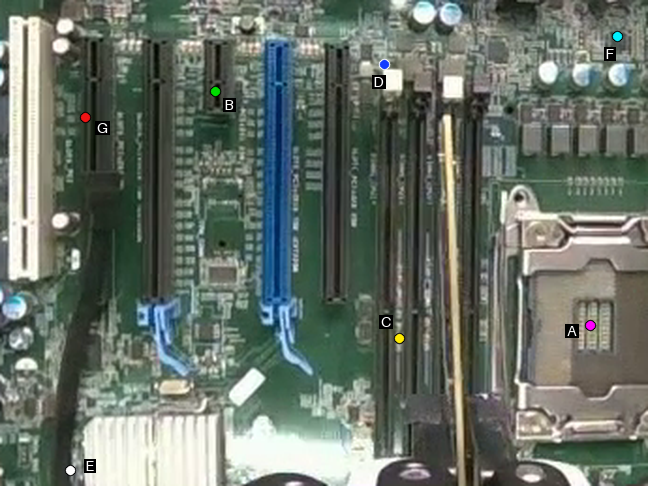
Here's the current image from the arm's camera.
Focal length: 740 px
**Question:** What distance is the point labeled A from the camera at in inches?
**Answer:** 10.5in

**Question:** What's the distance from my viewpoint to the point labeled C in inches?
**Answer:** 10.6in

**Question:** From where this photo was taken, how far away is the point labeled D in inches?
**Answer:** 10.3in

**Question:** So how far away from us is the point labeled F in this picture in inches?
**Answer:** 10.2in

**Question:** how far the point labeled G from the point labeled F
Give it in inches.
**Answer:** 7.5in

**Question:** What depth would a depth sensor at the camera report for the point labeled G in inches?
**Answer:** 10.1in

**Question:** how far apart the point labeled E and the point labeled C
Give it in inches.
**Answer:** 4.8in

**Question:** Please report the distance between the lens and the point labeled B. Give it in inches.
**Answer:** 10.1in

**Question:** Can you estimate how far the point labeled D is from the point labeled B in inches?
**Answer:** 2.4in

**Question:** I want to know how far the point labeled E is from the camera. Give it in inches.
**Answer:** 10.7in

